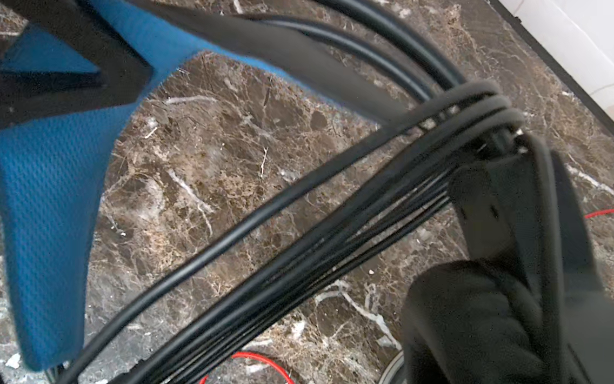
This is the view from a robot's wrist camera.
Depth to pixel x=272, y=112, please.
32.6 cm
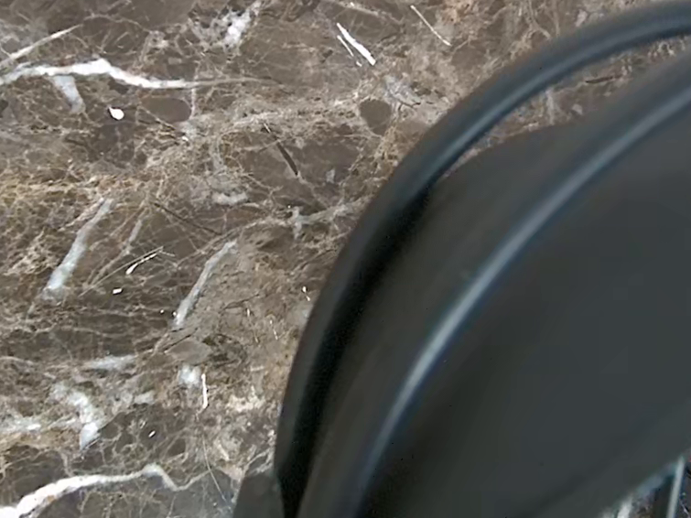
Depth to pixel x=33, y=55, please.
25.3 cm
